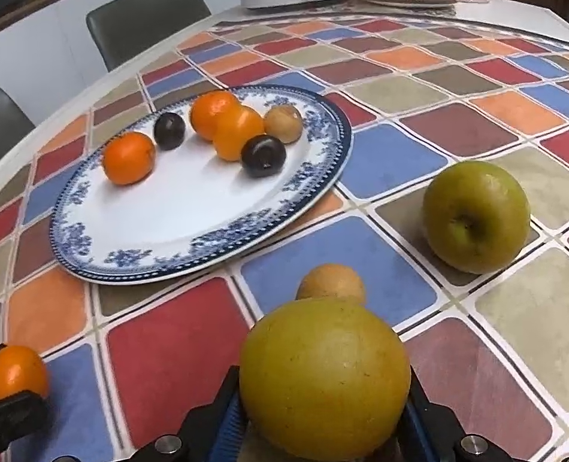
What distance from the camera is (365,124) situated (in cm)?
26.1

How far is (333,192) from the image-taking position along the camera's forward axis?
0.21 metres

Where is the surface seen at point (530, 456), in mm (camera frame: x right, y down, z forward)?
(86, 78, 90)

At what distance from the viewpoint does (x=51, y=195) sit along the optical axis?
0.938 feet

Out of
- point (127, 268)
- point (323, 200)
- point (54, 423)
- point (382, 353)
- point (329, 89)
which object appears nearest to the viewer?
point (382, 353)

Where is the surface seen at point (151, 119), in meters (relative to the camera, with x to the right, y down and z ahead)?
(-0.123, -0.105, 0.316)

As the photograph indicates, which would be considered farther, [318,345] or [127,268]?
[127,268]

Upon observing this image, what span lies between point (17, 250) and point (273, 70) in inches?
12.05

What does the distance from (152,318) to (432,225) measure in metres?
0.14

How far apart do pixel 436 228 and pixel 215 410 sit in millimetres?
112

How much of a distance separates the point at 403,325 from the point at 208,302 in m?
0.09

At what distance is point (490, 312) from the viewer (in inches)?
5.38

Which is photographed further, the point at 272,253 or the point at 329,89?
the point at 329,89

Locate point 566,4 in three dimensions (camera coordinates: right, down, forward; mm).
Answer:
(1530, -1382, 1342)

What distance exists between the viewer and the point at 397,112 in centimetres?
26.9

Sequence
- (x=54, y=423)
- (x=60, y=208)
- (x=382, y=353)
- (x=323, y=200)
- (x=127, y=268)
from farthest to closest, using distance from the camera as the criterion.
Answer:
(x=60, y=208)
(x=323, y=200)
(x=127, y=268)
(x=54, y=423)
(x=382, y=353)

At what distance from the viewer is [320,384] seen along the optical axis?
82 millimetres

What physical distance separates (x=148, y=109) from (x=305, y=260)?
297 mm

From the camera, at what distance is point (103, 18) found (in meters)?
0.72

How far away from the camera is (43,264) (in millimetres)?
218

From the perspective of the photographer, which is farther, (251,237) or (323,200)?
(323,200)

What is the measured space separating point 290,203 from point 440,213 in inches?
2.97

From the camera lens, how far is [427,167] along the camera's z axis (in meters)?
0.21
